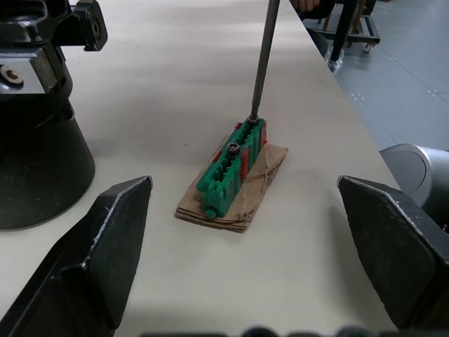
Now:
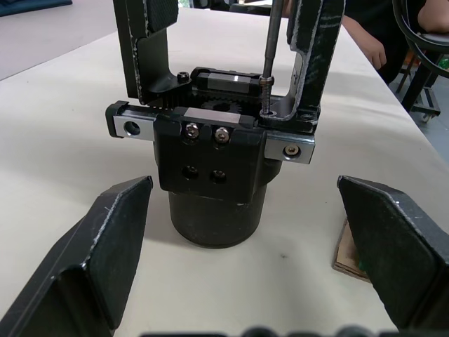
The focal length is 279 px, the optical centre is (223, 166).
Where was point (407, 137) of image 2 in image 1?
[301, 58]
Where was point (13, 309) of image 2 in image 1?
on the gripper
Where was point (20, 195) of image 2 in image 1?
out of view
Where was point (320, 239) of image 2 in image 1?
[165, 194]
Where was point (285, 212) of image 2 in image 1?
[128, 168]
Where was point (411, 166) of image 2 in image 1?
[298, 90]
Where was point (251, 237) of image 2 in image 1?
[74, 208]
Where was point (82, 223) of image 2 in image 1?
on the gripper
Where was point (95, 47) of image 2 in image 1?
out of view
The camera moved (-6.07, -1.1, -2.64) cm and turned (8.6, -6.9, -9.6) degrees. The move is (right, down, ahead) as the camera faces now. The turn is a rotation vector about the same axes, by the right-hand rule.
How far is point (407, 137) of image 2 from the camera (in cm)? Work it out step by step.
In image 1: (301, 58)
Lens distortion: small
With the camera's turn undone = (301, 58) rotated by (-8.6, 6.9, 9.6) degrees = (348, 117)
Shift in x = 348 − 407 = -59 px
Pixels from centre = 348 − 223 = 125 px
Depth = (focal length × move right − pixels from centre × move ahead) / shift = (279 × (-6.07) − 125 × (-2.64)) / (-59) = (-1693.53 − (-330)) / (-59) = -1363.53 / (-59) = 23.1 cm
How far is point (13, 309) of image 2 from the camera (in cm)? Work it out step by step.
In image 1: it moves with the camera, so can't triangulate
Depth by eye ≈ 5.1 cm
